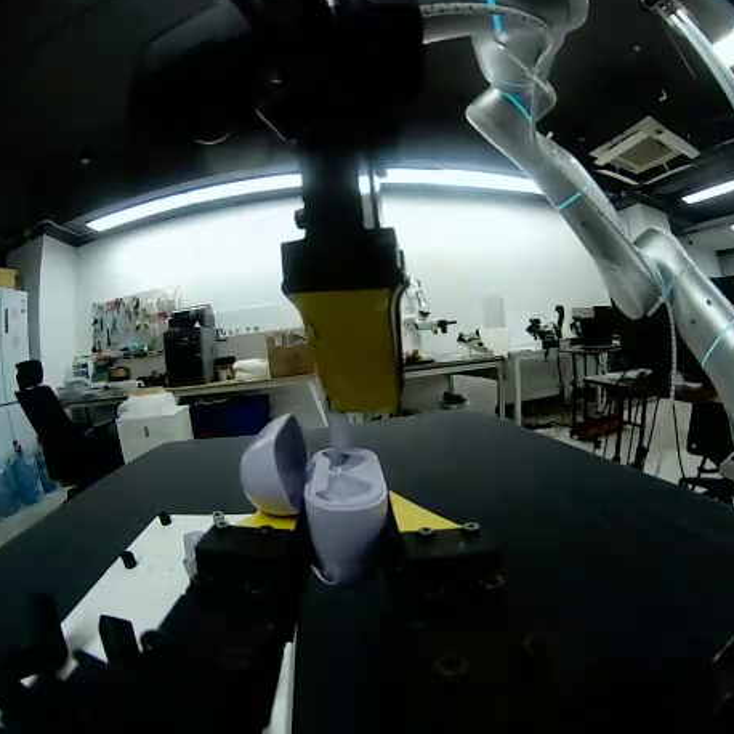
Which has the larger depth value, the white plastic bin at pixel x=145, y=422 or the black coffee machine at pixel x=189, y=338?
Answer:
the black coffee machine
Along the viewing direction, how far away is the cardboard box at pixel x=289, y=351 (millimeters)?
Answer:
2451 millimeters
